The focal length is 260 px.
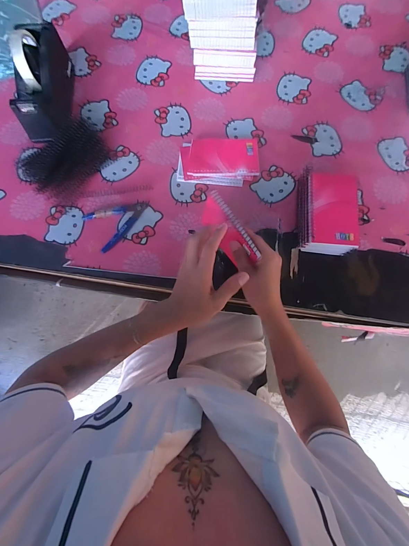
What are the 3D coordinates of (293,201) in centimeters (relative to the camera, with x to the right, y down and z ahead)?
(17.5, -14.0, 52.0)

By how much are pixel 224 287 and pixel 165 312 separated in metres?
0.096

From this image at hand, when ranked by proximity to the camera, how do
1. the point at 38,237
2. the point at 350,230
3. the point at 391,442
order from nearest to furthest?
the point at 350,230, the point at 38,237, the point at 391,442

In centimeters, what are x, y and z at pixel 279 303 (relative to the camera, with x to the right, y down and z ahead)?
(11.5, 4.7, 40.6)

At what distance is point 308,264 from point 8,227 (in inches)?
23.03

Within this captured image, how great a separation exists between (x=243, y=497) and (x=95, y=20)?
0.958 m

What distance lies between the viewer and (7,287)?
1.392 metres

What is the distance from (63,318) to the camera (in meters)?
1.285

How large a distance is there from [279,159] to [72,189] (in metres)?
0.426

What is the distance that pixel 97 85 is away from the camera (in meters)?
0.600

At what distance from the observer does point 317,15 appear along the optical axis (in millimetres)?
649

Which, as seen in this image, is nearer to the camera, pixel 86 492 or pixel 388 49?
pixel 86 492

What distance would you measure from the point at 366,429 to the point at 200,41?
163.4cm

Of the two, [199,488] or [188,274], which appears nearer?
[199,488]

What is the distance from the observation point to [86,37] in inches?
25.11

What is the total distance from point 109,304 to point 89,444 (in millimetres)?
1189

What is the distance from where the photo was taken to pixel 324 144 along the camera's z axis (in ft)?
1.820

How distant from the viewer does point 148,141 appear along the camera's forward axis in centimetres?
56.0

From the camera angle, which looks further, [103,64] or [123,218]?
[103,64]

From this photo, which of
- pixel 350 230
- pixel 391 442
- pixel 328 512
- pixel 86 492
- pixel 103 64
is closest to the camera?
pixel 86 492

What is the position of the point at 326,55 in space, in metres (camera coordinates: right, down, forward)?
(0.287, -0.510, 0.619)

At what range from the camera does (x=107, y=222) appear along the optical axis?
20.01 inches

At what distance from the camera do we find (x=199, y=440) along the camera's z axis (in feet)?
0.890
